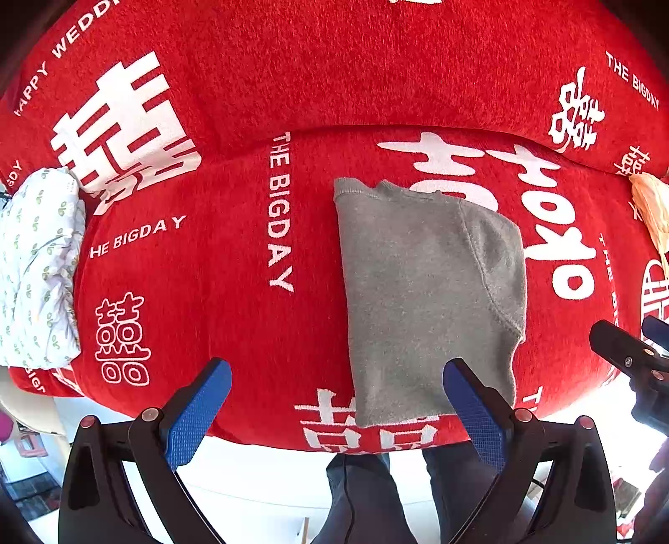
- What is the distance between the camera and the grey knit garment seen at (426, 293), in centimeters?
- 26.2cm.
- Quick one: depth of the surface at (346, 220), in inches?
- 11.6in.
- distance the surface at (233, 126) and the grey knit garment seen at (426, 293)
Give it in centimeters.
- 39.2cm.
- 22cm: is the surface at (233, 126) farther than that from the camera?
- Yes.
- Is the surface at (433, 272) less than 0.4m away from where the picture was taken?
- Yes.
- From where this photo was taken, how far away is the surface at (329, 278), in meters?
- 0.326m.
